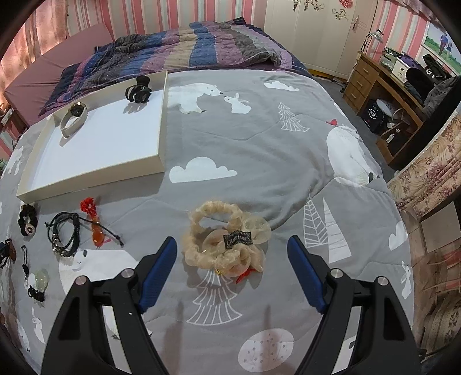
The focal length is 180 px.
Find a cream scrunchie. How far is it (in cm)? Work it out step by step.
Location: (225, 239)
Endpoints: (189, 229), (257, 247)
Size in pixels = sqrt((257 - 189)^2 + (247 - 229)^2) = 70 px
True size ≈ 6.5 cm
Depth = focal length * true size / size in pixels = 180 * 6.5 / 70 = 16.7 cm
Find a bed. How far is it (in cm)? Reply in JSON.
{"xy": [259, 144], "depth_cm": 23.8}
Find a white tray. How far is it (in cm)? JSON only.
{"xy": [160, 121], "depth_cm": 20.9}
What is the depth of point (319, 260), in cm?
7.8
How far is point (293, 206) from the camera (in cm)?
19.7
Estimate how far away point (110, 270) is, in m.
0.149
